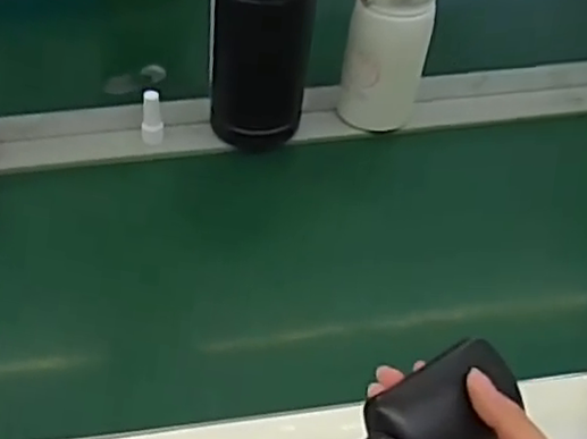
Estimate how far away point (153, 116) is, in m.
0.700
